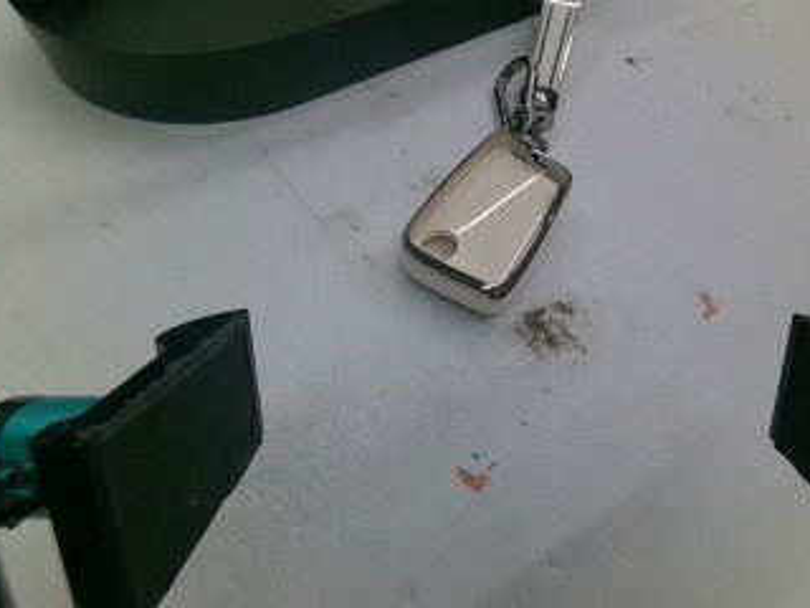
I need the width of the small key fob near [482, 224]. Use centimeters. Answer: About 3.9 cm.
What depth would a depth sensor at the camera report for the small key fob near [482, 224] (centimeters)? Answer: Somewhere near 18.2 cm.
